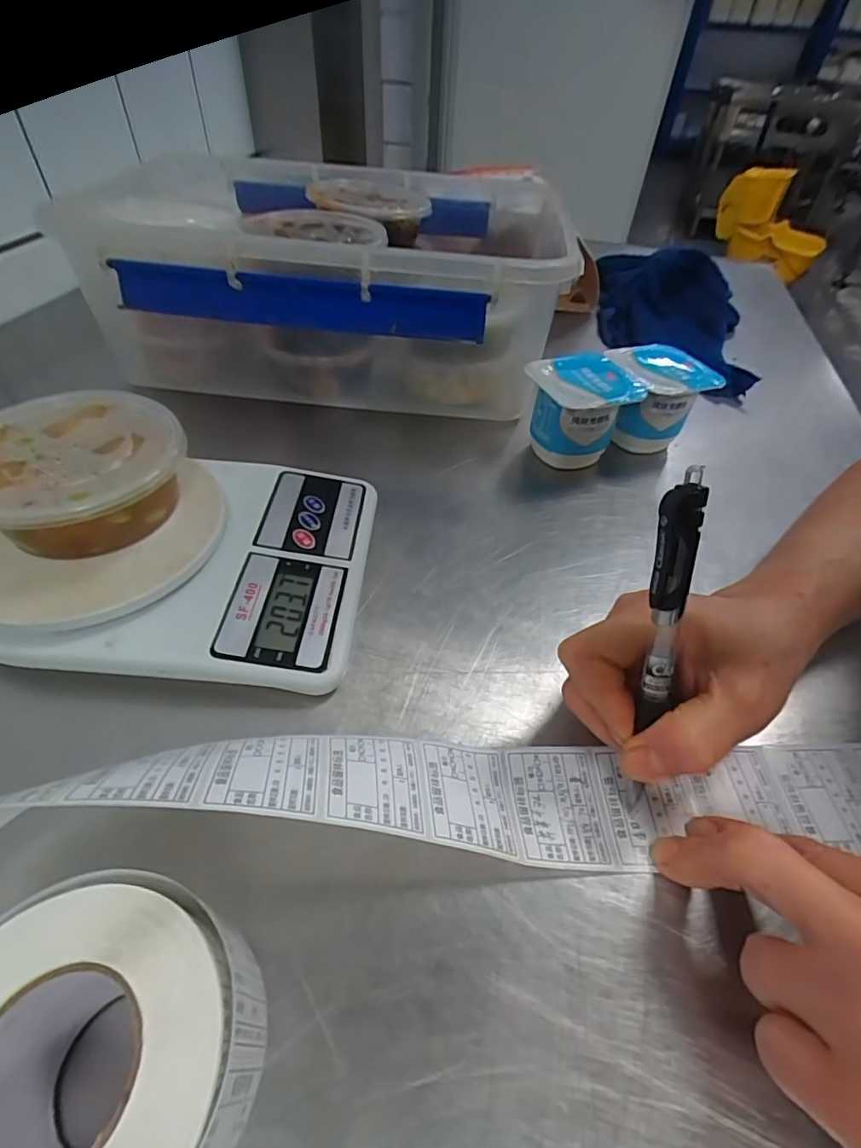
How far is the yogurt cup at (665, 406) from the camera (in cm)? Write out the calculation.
Edges: (611, 441), (724, 378)
Real size ≈ 10.0 cm
Size in pixels = √((724 − 611)² + (441 − 378)²) = 129 px
Focal length ≈ 520 px
Depth = focal length × real size / size in pixels = 520 × 10.0 / 129 = 40.3 cm
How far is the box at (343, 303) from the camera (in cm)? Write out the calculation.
Edges: (39, 227), (582, 257)
Real size ≈ 48.1 cm
Size in pixels = √((582 − 39)² + (257 − 227)²) = 544 px
Depth = focal length × real size / size in pixels = 520 × 48.1 / 544 = 46.0 cm
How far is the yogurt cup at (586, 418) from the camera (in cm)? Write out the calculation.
Edges: (535, 394), (647, 394)
Real size ≈ 8.3 cm
Size in pixels = 647 − 535 = 112 px
Depth = focal length × real size / size in pixels = 520 × 8.3 / 112 = 38.5 cm
